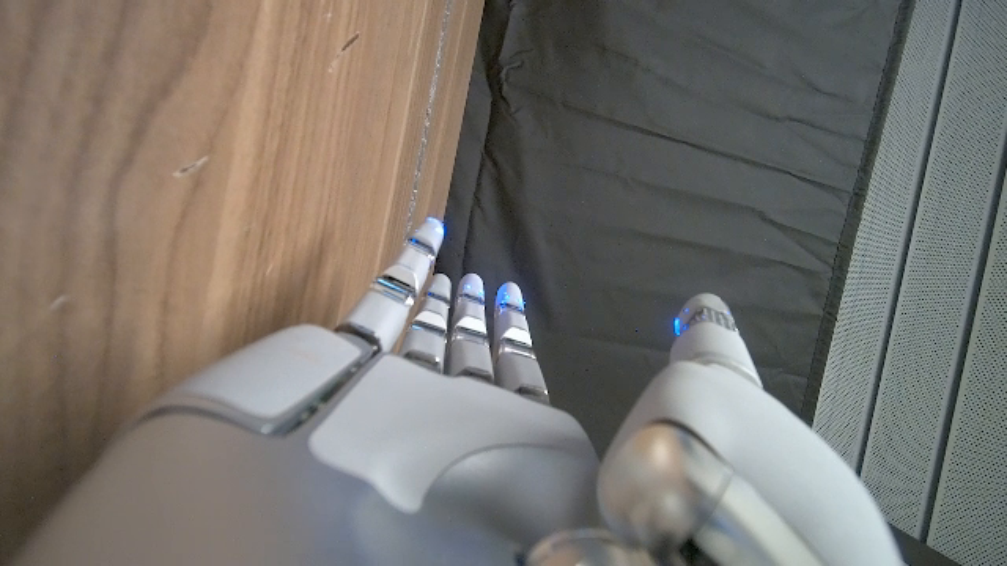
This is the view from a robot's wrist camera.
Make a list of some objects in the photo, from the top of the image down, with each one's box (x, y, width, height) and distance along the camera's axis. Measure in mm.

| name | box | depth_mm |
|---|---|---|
| gray perforated metal panel | [813, 0, 144, 467] | 1238 |
| dark gray fabric sheet | [437, 0, 463, 450] | 660 |

